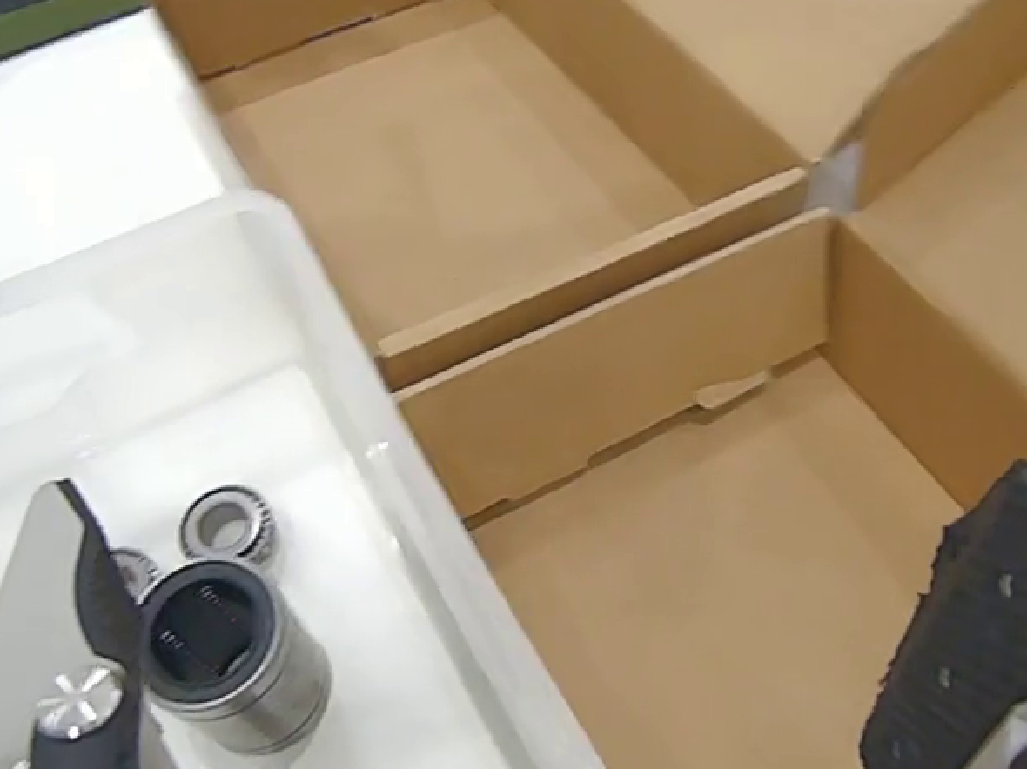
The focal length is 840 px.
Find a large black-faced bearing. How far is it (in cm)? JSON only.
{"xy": [234, 665], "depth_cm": 26.3}
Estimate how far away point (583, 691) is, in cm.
31.2
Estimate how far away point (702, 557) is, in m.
0.335
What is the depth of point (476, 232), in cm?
43.2
